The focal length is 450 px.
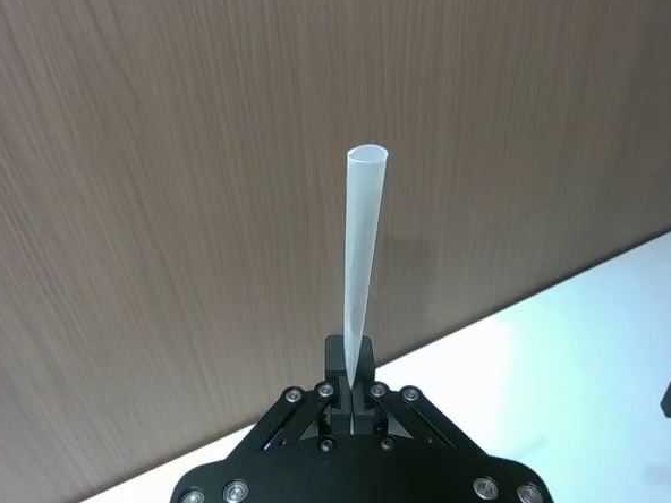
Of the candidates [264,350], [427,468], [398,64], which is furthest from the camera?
[264,350]

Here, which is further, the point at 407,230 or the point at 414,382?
the point at 414,382

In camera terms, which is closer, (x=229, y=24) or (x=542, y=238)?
(x=229, y=24)

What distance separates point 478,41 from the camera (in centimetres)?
33.4

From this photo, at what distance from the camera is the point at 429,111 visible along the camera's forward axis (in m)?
0.343

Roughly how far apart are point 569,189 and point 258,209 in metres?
0.348

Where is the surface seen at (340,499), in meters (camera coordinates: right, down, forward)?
(0.001, 0.066, 0.118)

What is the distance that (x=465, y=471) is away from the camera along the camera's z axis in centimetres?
12.7

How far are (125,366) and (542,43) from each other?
16.24 inches

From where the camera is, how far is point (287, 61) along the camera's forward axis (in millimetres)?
276

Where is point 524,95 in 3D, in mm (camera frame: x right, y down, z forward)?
(162, -133, 381)

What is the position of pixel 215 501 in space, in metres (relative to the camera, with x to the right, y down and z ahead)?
(-0.032, 0.067, 0.118)

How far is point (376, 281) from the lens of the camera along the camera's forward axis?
404mm

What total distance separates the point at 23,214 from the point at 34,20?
101 millimetres

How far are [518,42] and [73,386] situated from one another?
42.3cm

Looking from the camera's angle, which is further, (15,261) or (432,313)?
(432,313)

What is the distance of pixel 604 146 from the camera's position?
471 millimetres

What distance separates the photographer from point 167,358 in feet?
1.107

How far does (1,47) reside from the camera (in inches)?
8.24

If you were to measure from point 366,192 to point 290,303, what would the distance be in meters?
0.269

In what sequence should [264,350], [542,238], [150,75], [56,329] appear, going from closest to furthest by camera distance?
[150,75] < [56,329] < [264,350] < [542,238]

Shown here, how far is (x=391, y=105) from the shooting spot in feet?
1.067

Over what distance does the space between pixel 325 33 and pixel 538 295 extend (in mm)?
414
